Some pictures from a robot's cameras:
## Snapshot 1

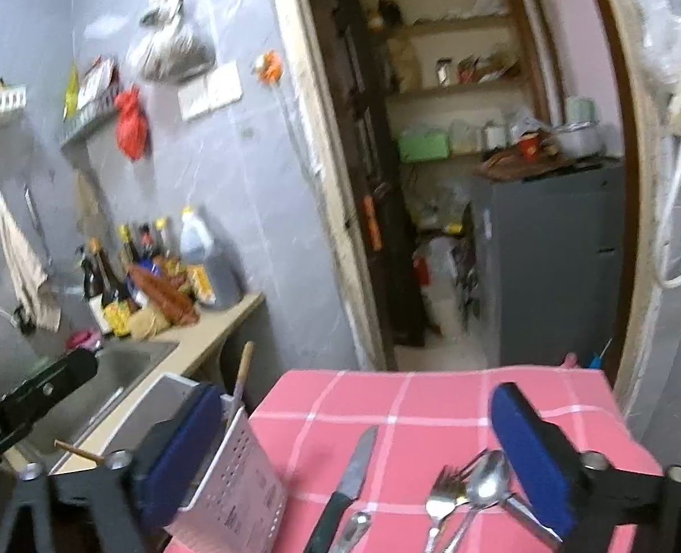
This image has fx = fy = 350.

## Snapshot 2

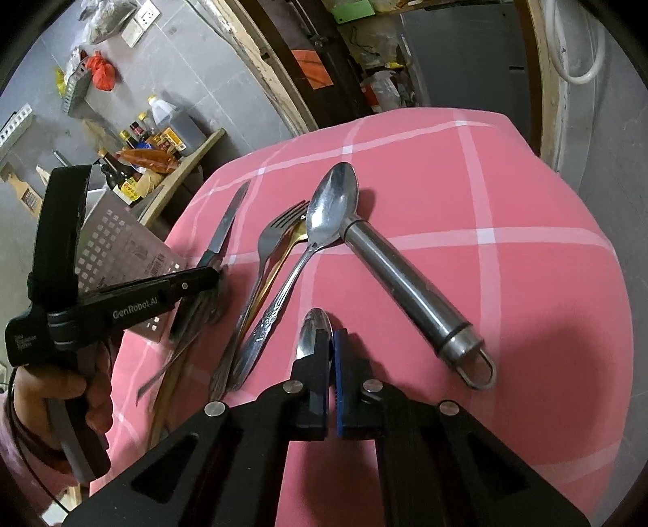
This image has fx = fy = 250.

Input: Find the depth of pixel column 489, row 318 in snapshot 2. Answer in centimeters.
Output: about 8.2 cm
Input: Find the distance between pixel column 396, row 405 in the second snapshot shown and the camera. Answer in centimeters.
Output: about 6.8 cm
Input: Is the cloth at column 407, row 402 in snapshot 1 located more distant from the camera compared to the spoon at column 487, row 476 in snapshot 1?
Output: yep
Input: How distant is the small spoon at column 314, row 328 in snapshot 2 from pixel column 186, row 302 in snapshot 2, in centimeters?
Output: about 15.3 cm
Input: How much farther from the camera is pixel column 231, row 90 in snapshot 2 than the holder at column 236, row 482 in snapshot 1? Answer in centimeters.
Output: 27.5 cm
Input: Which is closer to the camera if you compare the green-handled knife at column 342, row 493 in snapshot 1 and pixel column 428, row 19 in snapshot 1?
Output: the green-handled knife at column 342, row 493 in snapshot 1
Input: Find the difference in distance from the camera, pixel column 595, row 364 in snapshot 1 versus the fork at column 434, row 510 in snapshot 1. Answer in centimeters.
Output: about 68.0 cm
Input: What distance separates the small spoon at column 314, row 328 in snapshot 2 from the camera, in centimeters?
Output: about 11.6 cm
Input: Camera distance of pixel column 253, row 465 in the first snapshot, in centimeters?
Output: about 26.5 cm
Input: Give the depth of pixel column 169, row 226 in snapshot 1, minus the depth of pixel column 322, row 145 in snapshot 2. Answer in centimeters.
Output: 65.0 cm
